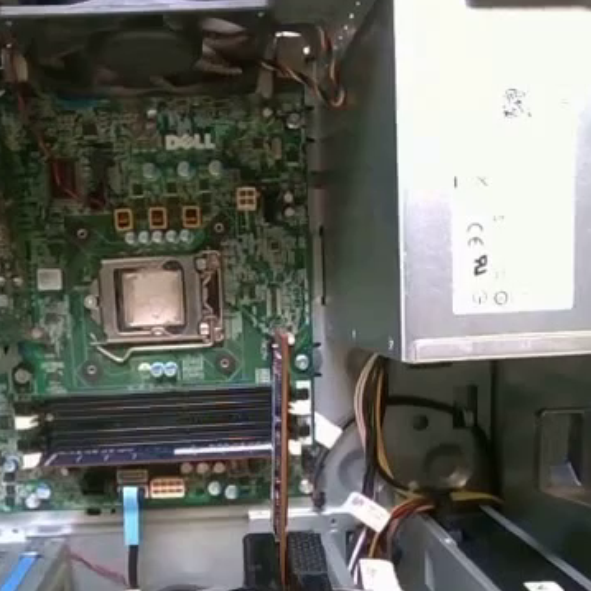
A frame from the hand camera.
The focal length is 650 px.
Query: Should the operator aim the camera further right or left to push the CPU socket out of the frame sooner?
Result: Right.
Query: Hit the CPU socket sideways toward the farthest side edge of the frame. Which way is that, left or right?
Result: Right.
